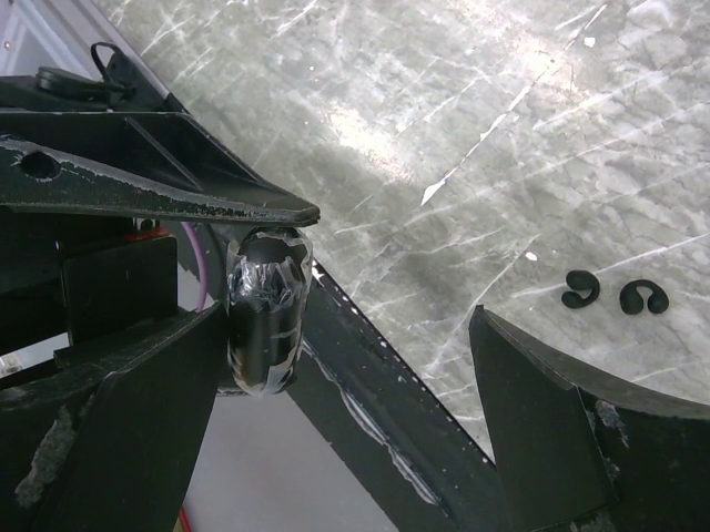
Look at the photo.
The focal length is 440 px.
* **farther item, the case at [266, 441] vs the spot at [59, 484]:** the case at [266, 441]
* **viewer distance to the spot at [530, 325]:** 0.316 meters
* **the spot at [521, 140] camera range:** 0.301 meters
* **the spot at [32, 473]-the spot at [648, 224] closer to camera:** the spot at [32, 473]
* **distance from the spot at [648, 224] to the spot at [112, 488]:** 0.307 meters
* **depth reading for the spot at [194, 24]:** 0.415 meters
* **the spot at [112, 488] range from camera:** 0.083 meters
